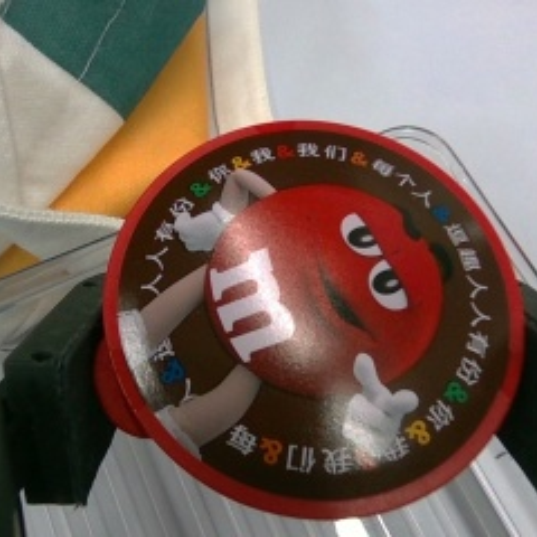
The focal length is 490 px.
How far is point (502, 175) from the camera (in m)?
0.21
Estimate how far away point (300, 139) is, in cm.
8.5
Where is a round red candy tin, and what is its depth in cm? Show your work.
Pixel: (312, 303)
Endpoints: (105, 298), (521, 341)
Span in pixels = sqrt((521 - 105)^2 + (341 - 298)^2) = 418 px
True span: about 6.5 cm
Distance from the camera = focal length * true span / span in pixels = 490 * 6.5 / 418 = 7.6 cm
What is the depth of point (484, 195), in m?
0.20
